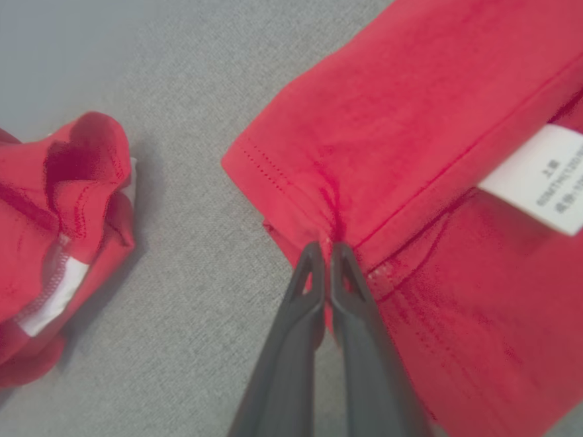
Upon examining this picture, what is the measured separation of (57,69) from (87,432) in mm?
327

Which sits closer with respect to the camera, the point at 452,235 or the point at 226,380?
the point at 452,235

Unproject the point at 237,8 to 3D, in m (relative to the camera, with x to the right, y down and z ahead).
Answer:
(-0.032, -0.125, 0.200)

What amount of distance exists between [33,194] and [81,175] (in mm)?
23

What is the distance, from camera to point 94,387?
0.591 ft

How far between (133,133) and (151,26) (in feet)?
0.31

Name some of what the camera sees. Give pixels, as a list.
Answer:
- garment [473, 173]

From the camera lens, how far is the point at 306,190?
122mm

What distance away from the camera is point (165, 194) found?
0.18 metres

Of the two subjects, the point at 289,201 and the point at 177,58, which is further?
the point at 177,58

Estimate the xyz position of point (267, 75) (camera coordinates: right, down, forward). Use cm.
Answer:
(-1.2, -7.4, 17.2)

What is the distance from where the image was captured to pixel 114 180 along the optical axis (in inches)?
7.16

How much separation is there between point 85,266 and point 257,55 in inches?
5.44

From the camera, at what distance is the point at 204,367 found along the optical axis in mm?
148

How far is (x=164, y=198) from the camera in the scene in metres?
0.18

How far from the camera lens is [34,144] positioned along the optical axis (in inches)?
6.73

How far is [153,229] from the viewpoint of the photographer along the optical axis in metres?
0.18

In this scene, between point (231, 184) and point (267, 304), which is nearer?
point (267, 304)
